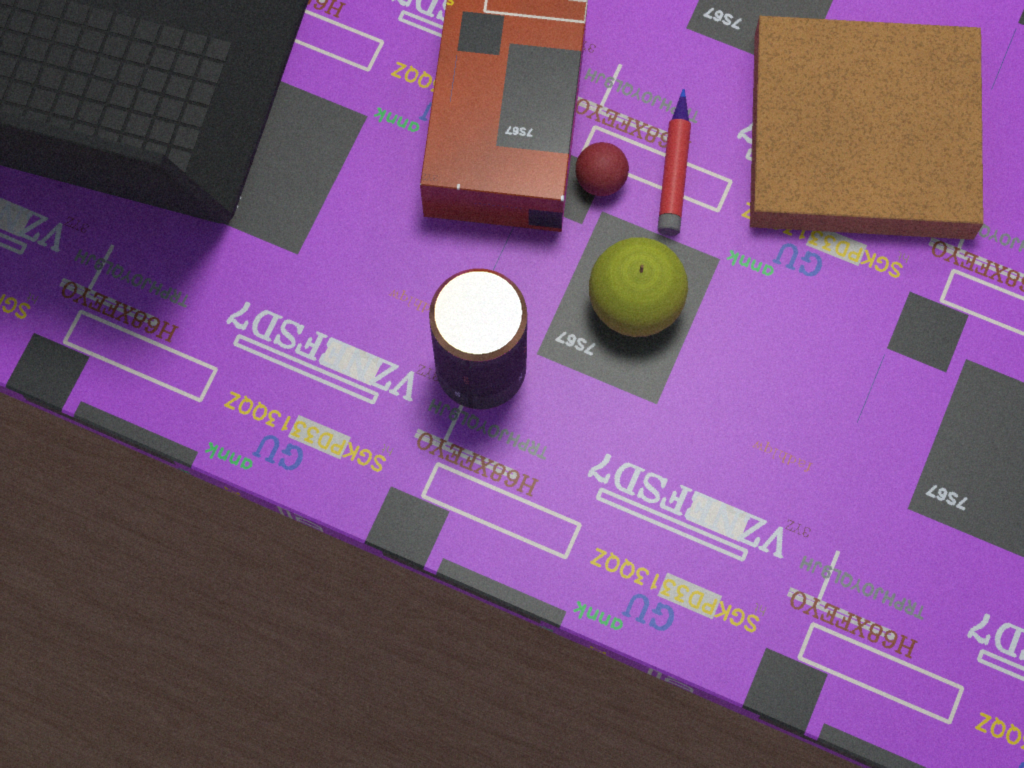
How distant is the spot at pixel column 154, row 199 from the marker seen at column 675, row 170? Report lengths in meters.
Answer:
0.38
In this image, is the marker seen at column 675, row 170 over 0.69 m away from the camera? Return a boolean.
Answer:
true
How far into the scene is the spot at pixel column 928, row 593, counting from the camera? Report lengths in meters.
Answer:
1.38
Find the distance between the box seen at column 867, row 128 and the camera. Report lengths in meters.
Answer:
1.45
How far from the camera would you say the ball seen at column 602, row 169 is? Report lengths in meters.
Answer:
1.43
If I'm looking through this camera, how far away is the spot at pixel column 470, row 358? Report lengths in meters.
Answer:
1.30
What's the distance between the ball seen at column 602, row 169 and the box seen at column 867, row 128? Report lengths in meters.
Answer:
0.20
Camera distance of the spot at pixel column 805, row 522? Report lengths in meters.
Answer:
1.39
